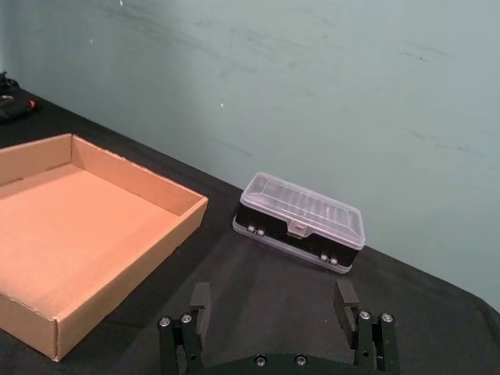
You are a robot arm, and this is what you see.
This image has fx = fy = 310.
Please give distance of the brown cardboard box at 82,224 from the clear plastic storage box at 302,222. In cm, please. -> 23.6 cm
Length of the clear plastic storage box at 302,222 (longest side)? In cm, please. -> 15.1 cm
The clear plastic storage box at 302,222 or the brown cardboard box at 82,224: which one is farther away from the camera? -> The clear plastic storage box
